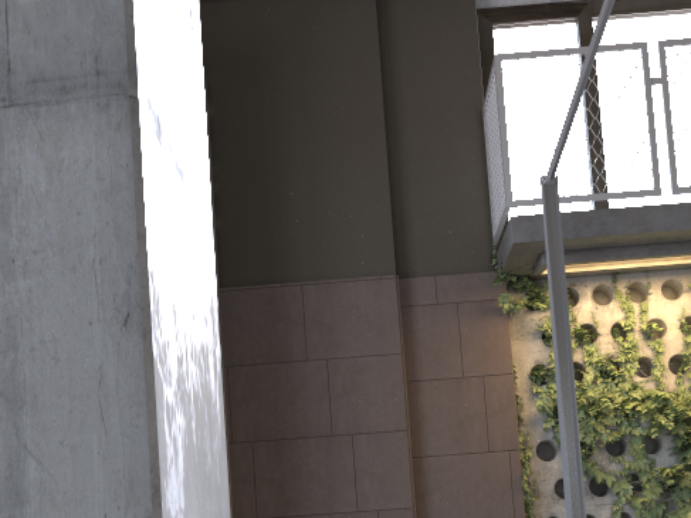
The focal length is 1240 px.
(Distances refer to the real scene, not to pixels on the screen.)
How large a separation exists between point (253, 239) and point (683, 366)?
117 inches

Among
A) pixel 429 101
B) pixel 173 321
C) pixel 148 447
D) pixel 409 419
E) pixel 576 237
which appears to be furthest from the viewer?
pixel 429 101

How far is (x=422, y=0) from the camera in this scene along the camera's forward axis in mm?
8830

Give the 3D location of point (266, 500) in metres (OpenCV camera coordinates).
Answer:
(-0.51, 1.54, 7.87)

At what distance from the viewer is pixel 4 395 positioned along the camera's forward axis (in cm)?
104

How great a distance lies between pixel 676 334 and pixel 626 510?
1219 millimetres

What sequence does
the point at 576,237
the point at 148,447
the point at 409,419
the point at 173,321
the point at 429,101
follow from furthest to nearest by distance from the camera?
1. the point at 429,101
2. the point at 409,419
3. the point at 576,237
4. the point at 173,321
5. the point at 148,447

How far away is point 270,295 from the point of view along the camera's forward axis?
26.9 ft

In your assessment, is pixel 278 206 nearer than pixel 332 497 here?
No

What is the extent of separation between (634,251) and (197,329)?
21.9 ft

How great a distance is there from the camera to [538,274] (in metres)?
8.12

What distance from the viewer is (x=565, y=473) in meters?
4.83

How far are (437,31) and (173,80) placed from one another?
24.9 feet

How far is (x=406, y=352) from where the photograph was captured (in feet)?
26.9

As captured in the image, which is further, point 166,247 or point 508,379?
point 508,379

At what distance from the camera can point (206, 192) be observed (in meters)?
1.55

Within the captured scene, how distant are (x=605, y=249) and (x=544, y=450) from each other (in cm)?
149

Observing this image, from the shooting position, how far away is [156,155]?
1.18m

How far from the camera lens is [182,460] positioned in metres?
1.16

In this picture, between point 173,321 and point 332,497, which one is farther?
point 332,497

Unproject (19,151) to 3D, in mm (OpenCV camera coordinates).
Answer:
(-280, -91, 1094)

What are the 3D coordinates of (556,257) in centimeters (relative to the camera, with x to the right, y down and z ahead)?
(84, 0, 504)

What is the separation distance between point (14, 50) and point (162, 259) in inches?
8.5
